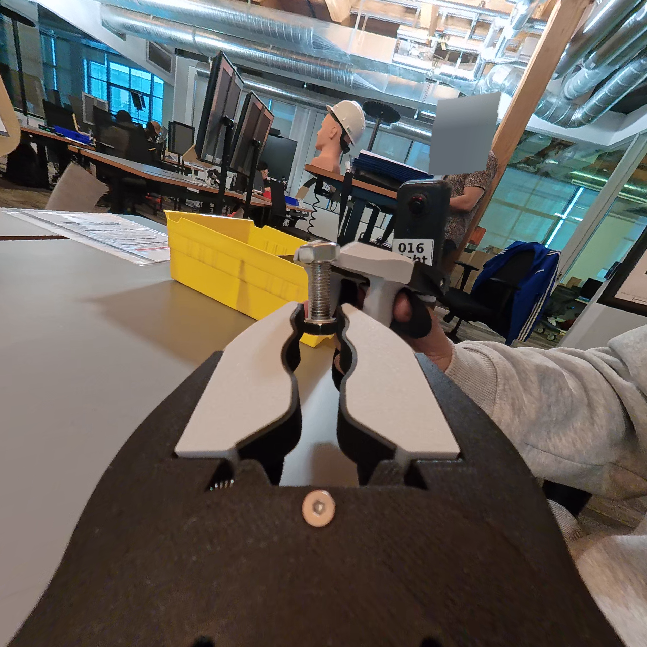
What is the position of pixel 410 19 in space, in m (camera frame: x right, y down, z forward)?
(1.086, -3.805, 3.396)

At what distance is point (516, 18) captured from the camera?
2105 millimetres

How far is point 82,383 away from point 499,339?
415.1cm

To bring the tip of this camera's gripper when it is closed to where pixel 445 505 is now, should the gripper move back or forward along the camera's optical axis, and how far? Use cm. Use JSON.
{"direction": "back", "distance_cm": 9.4}

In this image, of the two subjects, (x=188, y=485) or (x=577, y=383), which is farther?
(x=577, y=383)

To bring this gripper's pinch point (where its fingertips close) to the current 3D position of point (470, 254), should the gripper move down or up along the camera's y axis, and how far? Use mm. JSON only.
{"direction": "up", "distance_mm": 970}

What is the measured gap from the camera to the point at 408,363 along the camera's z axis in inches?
3.48

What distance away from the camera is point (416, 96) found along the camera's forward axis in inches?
163.17

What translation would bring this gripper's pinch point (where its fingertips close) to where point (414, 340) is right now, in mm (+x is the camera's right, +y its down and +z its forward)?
(76, 23, 79)

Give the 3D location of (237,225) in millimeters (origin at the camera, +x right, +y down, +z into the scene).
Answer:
(-168, -192, 530)

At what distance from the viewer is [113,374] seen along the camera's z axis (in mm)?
232

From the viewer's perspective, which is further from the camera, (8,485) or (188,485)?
(8,485)

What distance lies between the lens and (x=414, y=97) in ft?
13.655

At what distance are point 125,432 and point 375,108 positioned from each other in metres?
3.414

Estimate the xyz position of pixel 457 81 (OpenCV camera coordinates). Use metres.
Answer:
(1.728, -3.123, 3.501)

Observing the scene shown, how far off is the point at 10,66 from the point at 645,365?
8033 millimetres

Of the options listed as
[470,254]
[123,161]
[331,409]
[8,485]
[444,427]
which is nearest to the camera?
[444,427]

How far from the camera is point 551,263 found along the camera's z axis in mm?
1930

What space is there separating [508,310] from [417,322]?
2.351 meters

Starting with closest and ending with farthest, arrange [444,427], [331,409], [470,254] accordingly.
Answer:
[444,427] < [331,409] < [470,254]

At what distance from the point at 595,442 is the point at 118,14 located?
8312 mm

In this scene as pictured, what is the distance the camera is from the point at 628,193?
3651 millimetres

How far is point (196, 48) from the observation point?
491.3 centimetres

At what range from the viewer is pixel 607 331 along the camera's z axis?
236.8 cm

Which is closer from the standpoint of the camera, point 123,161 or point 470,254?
point 123,161

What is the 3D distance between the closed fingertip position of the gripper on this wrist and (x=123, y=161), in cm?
282.1

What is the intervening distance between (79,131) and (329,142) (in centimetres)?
438.5
